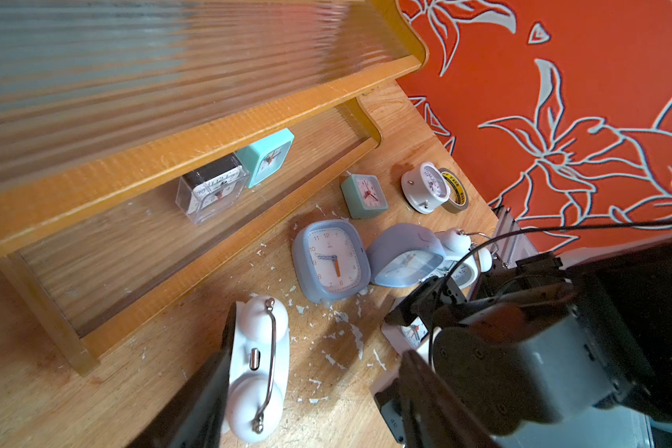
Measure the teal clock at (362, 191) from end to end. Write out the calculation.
Physical span ~ 6.8 cm
Endpoints: (357, 174), (371, 217)
Apparent span = sqrt((371 - 357)**2 + (217 - 174)**2) = 45 px
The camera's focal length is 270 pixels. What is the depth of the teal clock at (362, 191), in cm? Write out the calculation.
Distance from the camera = focal length * physical span / apparent span = 270 * 6.8 / 45 = 40.8 cm
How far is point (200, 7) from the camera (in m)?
0.207
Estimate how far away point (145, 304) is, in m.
0.223
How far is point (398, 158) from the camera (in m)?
0.560
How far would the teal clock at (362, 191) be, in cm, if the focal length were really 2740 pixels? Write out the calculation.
Distance from the camera = focal length * physical span / apparent span = 2740 * 6.8 / 45 = 414.0 cm
